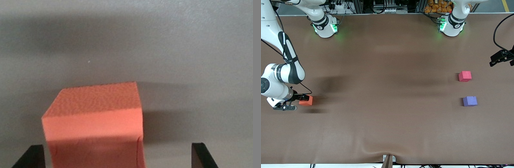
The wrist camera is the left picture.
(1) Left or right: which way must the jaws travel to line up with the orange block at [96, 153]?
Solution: left
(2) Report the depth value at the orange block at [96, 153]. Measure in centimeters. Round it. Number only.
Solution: 14
